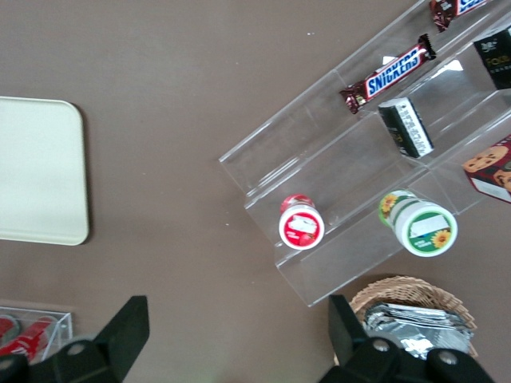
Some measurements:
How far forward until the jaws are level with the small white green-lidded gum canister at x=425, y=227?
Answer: Around 15.4cm to go.
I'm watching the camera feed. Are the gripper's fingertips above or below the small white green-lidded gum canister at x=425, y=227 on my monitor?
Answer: In the frame, the gripper's fingertips are below the small white green-lidded gum canister at x=425, y=227.
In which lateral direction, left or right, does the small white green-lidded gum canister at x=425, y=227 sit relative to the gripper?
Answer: I'm going with right.
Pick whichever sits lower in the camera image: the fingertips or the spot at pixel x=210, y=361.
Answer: In the camera image, the spot at pixel x=210, y=361 appears lower than the fingertips.
